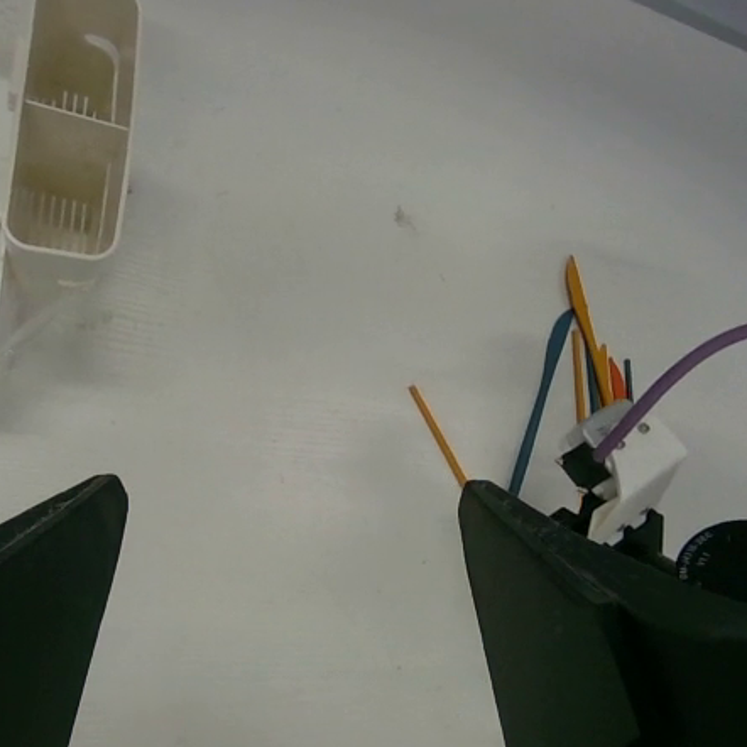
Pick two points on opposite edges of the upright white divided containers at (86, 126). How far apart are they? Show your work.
Actual span ≈ 4.6 cm
Endpoints: (17, 118), (131, 132)
Apparent span = √((131 − 17)² + (132 − 118)²) = 115 px
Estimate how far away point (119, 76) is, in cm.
30.4
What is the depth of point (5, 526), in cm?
11.0
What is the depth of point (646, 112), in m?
0.579
